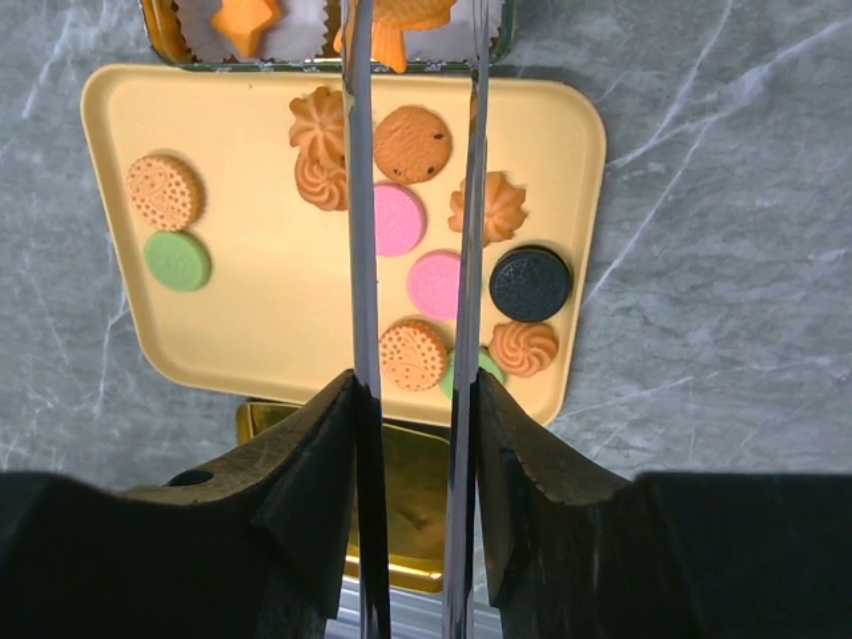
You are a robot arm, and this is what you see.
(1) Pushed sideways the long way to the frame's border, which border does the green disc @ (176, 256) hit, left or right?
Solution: right
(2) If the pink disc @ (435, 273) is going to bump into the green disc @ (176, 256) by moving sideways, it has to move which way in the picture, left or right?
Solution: left
